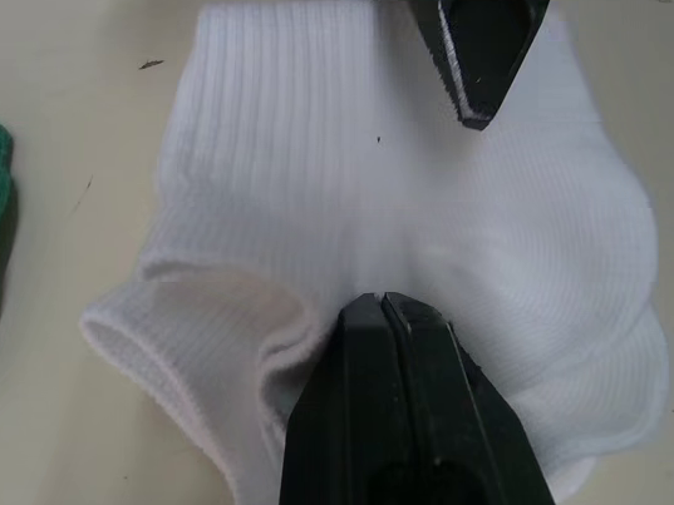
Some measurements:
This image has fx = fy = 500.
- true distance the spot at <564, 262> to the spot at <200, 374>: 7 centimeters
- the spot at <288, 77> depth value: 10 centimeters
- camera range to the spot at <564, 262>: 9 centimeters
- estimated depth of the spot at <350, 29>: 11 centimeters
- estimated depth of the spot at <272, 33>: 10 centimeters
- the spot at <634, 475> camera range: 9 centimeters
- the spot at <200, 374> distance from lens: 9 centimeters
